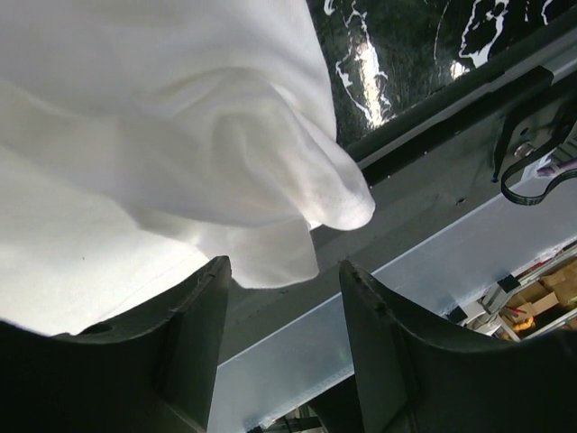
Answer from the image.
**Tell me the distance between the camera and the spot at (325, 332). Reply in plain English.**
It's roughly 38.6 cm from the lens.

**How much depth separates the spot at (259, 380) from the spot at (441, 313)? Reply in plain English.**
I'd say 19.8 cm.

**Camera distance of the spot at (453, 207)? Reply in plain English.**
About 28.5 cm from the camera.

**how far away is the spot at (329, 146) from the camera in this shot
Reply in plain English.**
Looks like 14.7 cm.

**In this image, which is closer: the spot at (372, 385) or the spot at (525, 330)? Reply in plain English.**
The spot at (372, 385) is closer to the camera.

